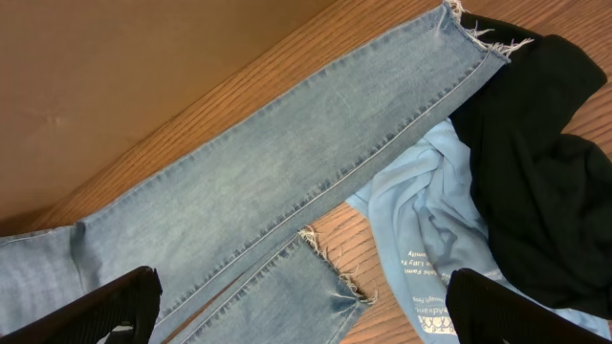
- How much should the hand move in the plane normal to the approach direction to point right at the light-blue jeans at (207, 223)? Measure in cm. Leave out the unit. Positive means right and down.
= -13.8, 17.8
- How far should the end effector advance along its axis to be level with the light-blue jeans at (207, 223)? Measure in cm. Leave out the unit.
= 29.5
